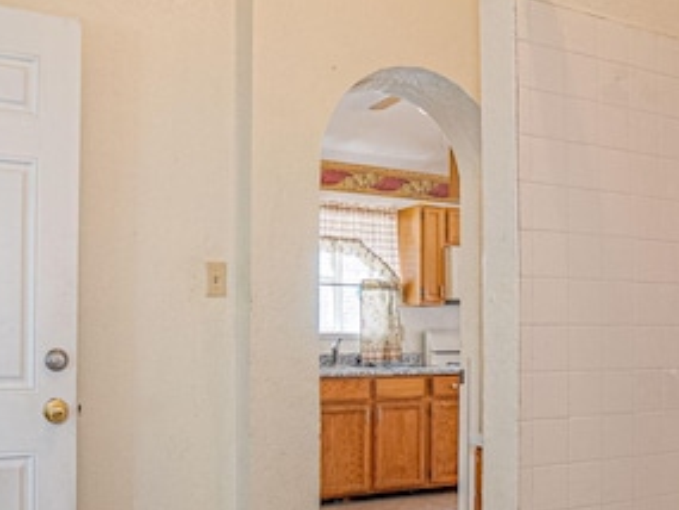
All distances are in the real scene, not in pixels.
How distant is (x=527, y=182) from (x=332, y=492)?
3.31 metres

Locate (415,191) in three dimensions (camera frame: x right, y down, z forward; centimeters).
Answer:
(61, -49, 588)

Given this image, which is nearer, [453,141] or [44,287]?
[44,287]

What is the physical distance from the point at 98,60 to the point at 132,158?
303 mm

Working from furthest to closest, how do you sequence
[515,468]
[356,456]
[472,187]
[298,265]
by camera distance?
1. [356,456]
2. [472,187]
3. [298,265]
4. [515,468]

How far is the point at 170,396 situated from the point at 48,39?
1.10 m

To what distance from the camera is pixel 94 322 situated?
2054 mm

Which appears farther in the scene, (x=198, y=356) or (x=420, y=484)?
(x=420, y=484)

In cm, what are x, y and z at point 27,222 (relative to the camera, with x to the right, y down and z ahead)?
(-87, -8, 191)

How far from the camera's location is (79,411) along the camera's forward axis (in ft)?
6.50

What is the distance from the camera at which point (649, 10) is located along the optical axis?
6.44ft

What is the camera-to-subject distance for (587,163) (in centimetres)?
180

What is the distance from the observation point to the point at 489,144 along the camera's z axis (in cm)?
177

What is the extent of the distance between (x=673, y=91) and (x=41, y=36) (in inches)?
68.3

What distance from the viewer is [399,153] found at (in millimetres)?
5750

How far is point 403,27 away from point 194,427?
1.53 metres

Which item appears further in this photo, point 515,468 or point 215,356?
point 215,356

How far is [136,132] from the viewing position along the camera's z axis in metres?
2.18

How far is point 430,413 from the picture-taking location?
4869mm

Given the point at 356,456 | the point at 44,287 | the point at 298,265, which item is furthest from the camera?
the point at 356,456

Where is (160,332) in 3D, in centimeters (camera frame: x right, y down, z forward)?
(-57, 25, 216)

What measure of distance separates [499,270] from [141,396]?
115 centimetres

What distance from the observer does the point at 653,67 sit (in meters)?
1.95
